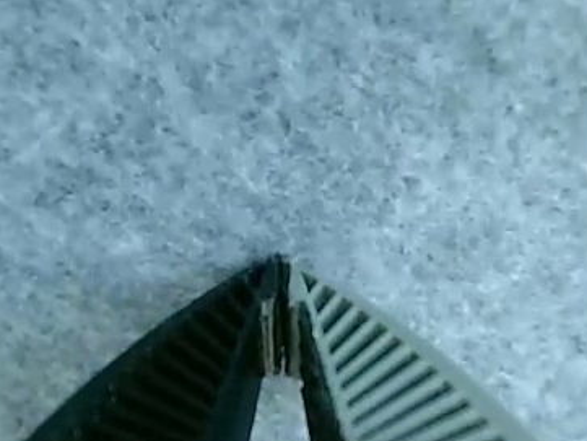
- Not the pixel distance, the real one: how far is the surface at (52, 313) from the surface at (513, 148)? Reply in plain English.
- Between the surface at (52, 313) and the surface at (513, 148), the distance is 7.7 cm.
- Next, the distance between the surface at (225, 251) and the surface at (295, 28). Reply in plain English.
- The distance of the surface at (225, 251) from the surface at (295, 28) is about 3.7 cm.
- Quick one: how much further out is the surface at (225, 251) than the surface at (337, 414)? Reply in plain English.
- Seen from the camera, the surface at (225, 251) lies further off than the surface at (337, 414) by about 2.1 cm.
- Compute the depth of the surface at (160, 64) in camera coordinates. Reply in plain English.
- The distance between the camera and the surface at (160, 64) comes out to 10.0 cm.
